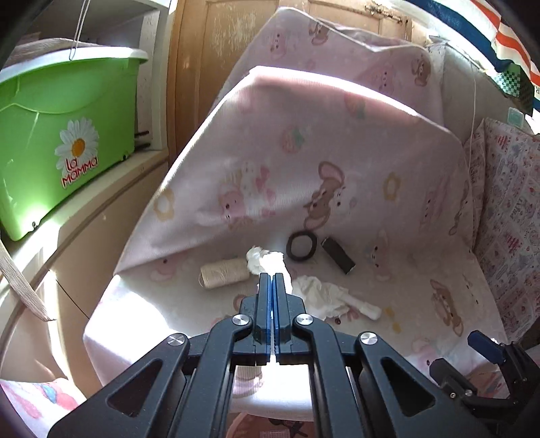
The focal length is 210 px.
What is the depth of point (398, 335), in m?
0.163
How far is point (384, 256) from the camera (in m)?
0.261
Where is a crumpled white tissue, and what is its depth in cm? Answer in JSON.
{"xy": [267, 261], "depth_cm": 15.9}
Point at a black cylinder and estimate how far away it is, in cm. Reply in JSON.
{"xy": [338, 255], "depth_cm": 23.7}
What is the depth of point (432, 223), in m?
0.244
